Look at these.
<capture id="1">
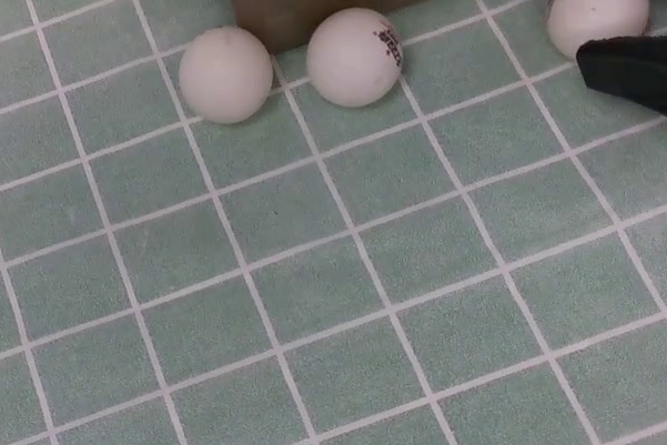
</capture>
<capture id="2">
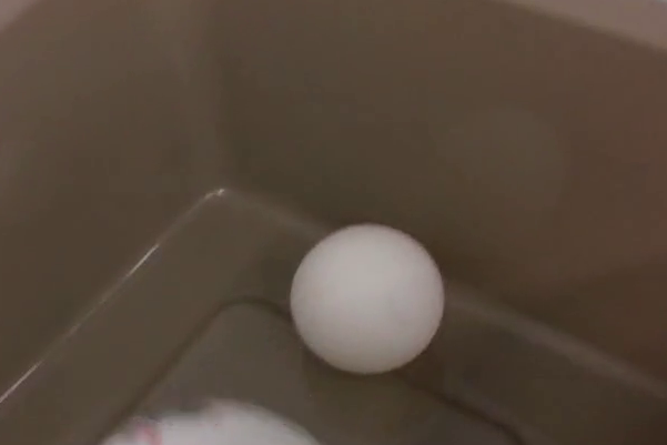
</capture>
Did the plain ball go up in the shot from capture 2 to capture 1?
yes
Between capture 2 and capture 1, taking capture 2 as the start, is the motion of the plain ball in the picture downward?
no
